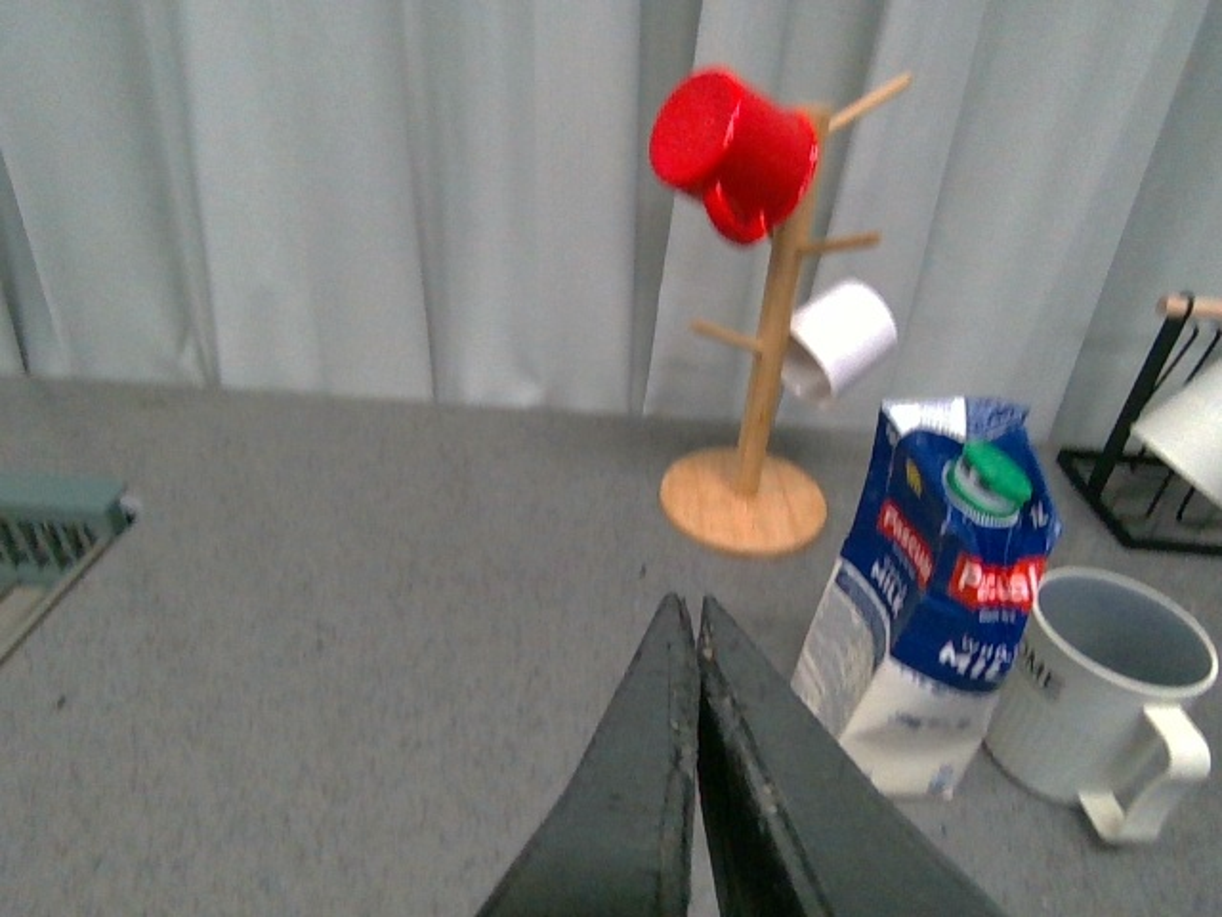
Which way would a fan aimed from the wooden mug tree at the cup push the air, right or left as seen by the camera?
Right.
Would a rightward swipe starting at the cup, as seen by the camera, head toward the wooden mug tree?
No.
Which would a tape measure from the camera show a smaller reading for, the wooden mug tree or the cup?
The cup.
